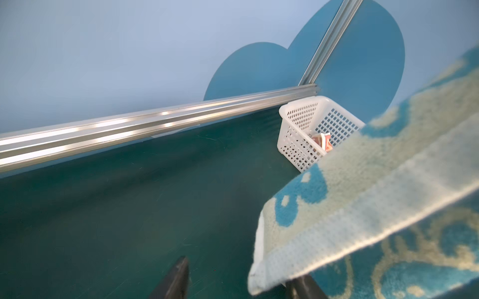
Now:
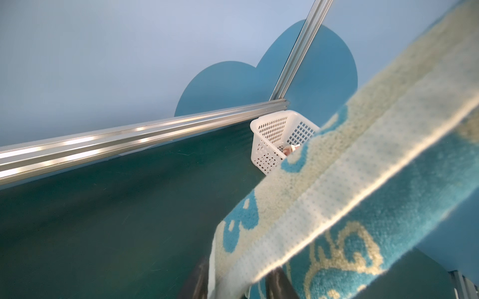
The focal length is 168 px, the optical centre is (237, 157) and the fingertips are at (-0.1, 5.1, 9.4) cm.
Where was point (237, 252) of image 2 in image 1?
[297, 226]
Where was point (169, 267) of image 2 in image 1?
[199, 243]
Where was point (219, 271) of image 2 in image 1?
[271, 243]
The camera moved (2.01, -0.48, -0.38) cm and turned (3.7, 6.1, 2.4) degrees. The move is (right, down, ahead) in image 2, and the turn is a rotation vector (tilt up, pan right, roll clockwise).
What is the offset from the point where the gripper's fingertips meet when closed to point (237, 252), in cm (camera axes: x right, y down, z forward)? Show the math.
In image 1: (297, 226)
Lens distortion: small
Corrected for the turn = (297, 226) rotated by (-3.7, -6.1, -2.4) degrees = (282, 234)
Parallax in x = 282 − 237 = 45 px
Pixels from centre = 282 − 237 = 45 px
Depth = (focal length × move right − pixels from centre × move ahead) / parallax = (168 × 2.01 − 45 × (-0.38)) / 45 = (337.68 − (-17.1)) / 45 = 354.78 / 45 = 7.9 cm
Right of the camera ≈ 0.0 cm
Down from the camera ≈ 4.2 cm
From the fingertips = (right, down, depth) − fingertips = (0.0, 4.2, 7.9) − (-0.1, 5.1, 9.4) = (0.1, -0.9, -1.5) cm
If I closed now, would that point be between the fingertips? maybe
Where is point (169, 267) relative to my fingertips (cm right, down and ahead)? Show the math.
In image 1: (199, 243)
Lens distortion: small
Corrected for the turn = (199, 243) rotated by (-3.7, -6.1, -2.4) degrees = (182, 262)
Parallax in x = 182 − 169 = 13 px
Pixels from centre = 182 − 237 = -55 px
Depth = (focal length × move right − pixels from centre × move ahead) / parallax = (168 × 2.01 − (-55) × (-0.38)) / 13 = (337.68 − 20.9) / 13 = 316.78 / 13 = 24.4 cm
Right of the camera ≈ -9.9 cm
Down from the camera ≈ 14.9 cm
From the fingertips = (right, down, depth) − fingertips = (-9.9, 14.9, 24.4) − (-0.1, 5.1, 9.4) = (-9.8, 9.8, 15.0) cm
If I closed now, would that point be between the fingertips? no
